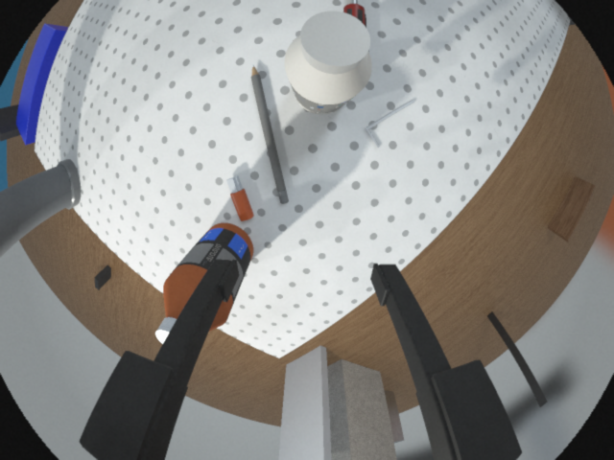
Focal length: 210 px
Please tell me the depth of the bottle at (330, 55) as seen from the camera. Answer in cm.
6.6
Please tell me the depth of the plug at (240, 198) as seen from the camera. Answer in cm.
20.3
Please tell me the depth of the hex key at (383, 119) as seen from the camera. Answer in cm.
17.6
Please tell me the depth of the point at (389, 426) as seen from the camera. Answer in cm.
118.4
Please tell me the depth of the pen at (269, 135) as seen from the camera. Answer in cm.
18.1
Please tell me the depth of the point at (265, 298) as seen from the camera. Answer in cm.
28.0
